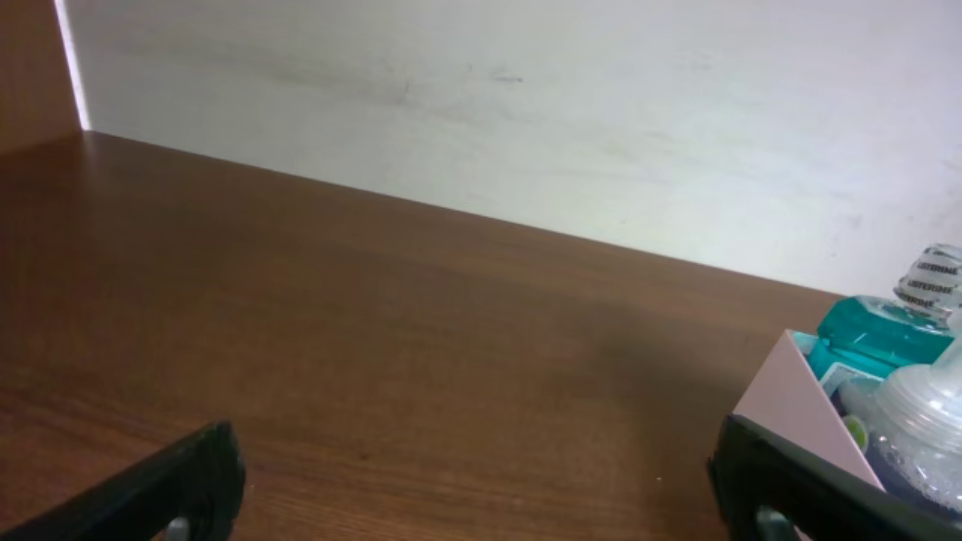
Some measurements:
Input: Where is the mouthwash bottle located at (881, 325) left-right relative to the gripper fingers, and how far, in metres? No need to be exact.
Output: right 0.23 m
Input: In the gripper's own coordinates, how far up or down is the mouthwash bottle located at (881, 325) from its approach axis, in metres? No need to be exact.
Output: down 0.08 m
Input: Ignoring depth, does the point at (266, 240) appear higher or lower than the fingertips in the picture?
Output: higher
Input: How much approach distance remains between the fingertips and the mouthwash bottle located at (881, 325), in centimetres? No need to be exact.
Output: approx. 17 cm
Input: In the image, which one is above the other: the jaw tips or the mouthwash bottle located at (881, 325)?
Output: the mouthwash bottle located at (881, 325)
